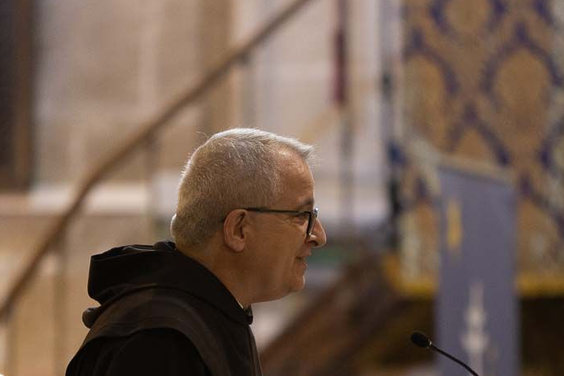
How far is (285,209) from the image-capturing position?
17.0 ft

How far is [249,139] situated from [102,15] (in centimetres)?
1188

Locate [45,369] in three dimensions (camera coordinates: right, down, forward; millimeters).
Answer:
(-1329, 1024, 15641)

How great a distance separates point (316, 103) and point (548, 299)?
2.09 m

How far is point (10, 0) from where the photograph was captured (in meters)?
16.6

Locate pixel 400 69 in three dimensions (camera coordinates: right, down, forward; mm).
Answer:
(659, -661, 15520)

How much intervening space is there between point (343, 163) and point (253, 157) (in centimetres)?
1035

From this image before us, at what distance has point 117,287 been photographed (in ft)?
16.4

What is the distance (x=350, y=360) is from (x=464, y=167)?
2620 mm

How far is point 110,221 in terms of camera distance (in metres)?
16.0

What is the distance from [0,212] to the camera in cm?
1633

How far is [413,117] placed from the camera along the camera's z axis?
47.6 feet

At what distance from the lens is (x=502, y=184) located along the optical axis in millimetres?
11481

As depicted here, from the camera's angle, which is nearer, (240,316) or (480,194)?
(240,316)

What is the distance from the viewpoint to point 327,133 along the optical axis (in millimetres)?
16258

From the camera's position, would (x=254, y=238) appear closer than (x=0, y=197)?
Yes

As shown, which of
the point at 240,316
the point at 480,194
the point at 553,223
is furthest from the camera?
the point at 553,223

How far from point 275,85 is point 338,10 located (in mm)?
582

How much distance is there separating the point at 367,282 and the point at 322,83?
2077 mm

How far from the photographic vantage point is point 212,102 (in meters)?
16.4

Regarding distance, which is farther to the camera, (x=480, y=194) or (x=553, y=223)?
(x=553, y=223)

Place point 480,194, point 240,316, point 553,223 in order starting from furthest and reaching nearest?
1. point 553,223
2. point 480,194
3. point 240,316

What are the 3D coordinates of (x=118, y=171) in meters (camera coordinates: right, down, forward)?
(-0.97, -0.10, 16.48)
